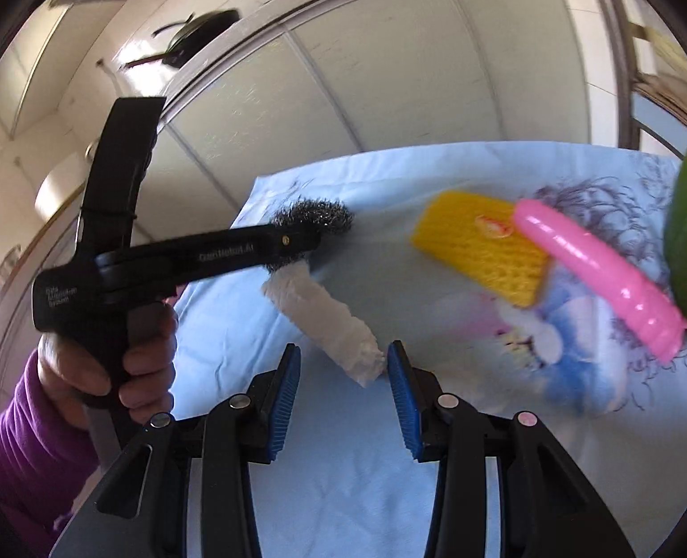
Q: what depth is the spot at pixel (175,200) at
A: 72 centimeters.
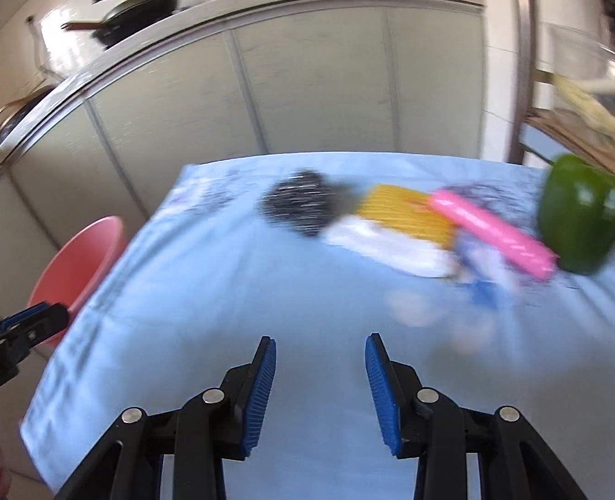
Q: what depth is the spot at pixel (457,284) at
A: 17 centimeters.
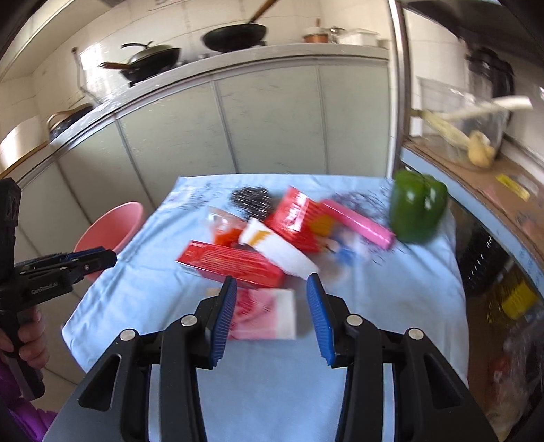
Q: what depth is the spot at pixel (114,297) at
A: 23 centimeters.
